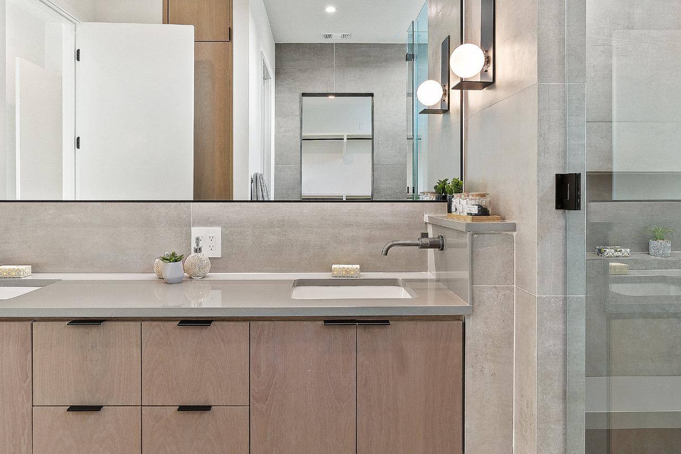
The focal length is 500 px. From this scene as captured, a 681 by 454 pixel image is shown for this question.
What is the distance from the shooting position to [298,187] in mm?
2071

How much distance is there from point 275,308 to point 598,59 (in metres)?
1.11

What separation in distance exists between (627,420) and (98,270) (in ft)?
6.19

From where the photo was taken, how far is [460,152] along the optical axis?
82.2 inches

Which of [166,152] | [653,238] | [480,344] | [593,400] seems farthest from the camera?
[166,152]

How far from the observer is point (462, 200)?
1.70 metres

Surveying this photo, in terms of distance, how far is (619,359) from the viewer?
4.01ft

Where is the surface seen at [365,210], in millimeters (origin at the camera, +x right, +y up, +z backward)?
(104, 75, -2088)

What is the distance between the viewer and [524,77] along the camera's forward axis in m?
1.42

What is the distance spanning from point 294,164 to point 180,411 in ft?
3.33

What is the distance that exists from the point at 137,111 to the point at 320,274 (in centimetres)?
101

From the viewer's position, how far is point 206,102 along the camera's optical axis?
2.02 m

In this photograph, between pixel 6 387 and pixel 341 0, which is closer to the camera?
pixel 6 387

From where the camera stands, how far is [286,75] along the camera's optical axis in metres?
2.06

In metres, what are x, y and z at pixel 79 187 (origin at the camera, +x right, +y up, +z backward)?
(-1.08, 0.17, -2.01)

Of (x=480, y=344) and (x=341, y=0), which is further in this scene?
(x=341, y=0)

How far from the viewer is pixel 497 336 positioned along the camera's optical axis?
1603mm

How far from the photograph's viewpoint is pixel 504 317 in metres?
1.59

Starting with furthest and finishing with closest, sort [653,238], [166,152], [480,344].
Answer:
[166,152], [480,344], [653,238]

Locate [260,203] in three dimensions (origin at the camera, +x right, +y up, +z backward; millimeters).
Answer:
(-335, 103, -2067)

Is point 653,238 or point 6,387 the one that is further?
point 6,387

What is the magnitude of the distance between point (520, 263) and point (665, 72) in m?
0.67

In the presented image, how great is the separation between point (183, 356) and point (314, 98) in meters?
1.14
